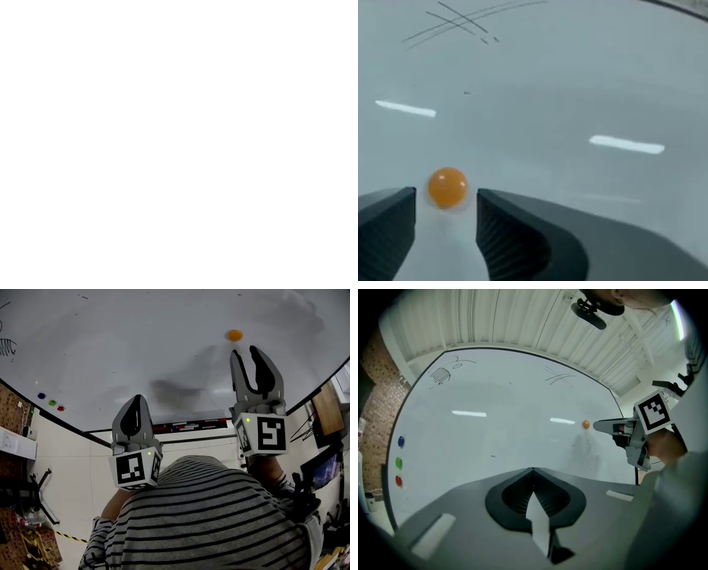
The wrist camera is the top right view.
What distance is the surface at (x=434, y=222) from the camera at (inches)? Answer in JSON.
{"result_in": 5.0}
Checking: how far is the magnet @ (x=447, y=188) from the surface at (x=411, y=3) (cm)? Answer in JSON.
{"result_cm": 34.4}
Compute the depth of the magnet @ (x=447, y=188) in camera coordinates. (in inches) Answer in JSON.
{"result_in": 5.2}
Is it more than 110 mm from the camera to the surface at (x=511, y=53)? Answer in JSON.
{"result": true}
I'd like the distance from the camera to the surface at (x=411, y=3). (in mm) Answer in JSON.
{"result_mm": 238}
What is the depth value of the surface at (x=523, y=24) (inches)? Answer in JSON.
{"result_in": 9.3}
